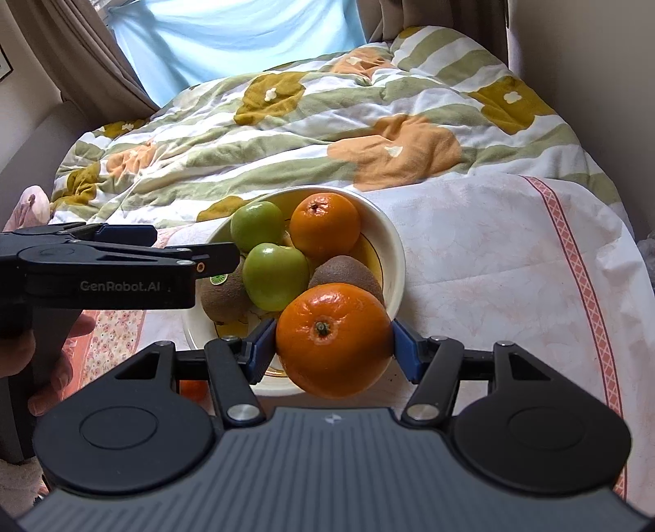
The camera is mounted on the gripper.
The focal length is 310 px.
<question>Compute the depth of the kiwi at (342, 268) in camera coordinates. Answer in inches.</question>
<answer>8.8 inches.</answer>
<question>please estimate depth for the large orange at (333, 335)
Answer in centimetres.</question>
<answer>11.5 centimetres.</answer>
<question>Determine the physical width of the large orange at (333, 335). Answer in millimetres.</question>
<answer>48 millimetres.</answer>
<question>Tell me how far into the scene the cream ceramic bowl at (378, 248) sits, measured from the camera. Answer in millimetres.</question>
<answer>264 millimetres.</answer>
